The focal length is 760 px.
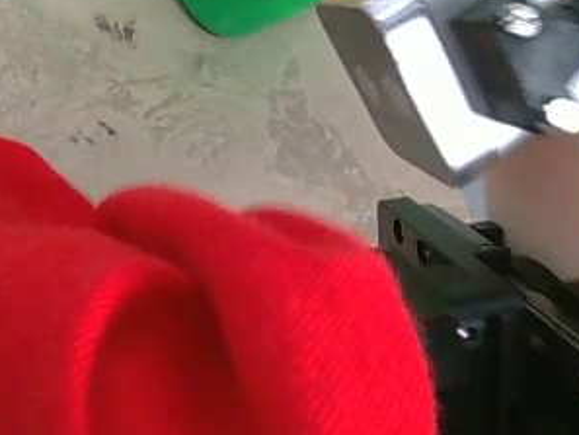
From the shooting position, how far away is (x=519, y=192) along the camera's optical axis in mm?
170

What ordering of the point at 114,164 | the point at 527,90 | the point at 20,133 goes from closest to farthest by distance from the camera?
the point at 527,90
the point at 20,133
the point at 114,164

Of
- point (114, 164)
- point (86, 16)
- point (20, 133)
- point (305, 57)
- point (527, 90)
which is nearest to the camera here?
point (527, 90)

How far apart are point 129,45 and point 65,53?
51mm

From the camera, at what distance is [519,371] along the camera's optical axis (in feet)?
0.50

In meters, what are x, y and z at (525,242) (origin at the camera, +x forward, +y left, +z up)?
(0.175, -0.054, -0.006)

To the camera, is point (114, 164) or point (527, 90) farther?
point (114, 164)

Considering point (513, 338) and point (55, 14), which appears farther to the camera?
point (55, 14)

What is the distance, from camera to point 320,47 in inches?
24.13

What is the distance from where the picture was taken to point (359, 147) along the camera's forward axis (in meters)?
0.59

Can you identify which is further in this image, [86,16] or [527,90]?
[86,16]

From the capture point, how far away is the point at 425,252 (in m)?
0.19

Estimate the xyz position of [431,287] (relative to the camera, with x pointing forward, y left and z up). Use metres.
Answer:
(0.158, -0.029, -0.014)

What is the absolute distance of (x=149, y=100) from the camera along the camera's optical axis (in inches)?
17.13

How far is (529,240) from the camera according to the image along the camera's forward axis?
0.17 metres

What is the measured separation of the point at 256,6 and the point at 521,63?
362mm

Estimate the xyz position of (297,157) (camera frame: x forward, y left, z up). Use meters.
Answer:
(0.523, -0.005, 0.042)

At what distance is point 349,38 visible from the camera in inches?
5.81

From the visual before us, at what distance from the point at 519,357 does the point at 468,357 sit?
0.44 inches

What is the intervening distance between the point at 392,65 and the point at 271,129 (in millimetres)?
381

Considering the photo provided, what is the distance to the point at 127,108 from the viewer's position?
0.42m

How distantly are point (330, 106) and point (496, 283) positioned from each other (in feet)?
1.45

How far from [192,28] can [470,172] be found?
0.38 metres
